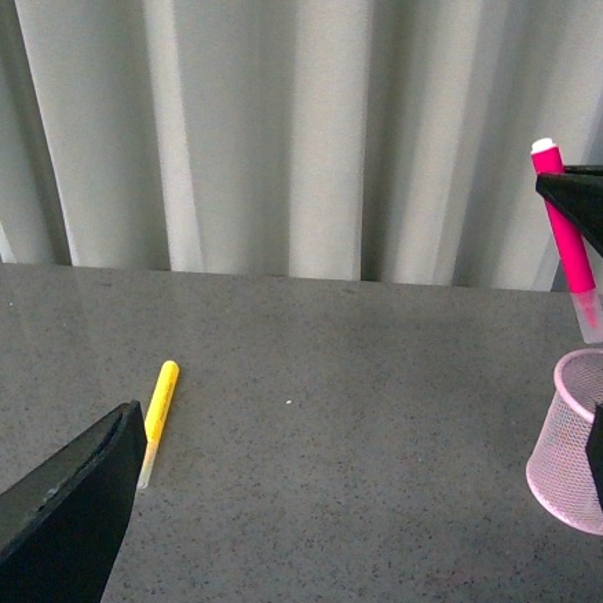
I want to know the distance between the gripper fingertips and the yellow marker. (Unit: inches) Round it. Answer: Around 15 in
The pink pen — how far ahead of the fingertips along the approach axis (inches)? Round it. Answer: Around 9 in
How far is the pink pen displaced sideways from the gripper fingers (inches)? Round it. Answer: 5 in to the right
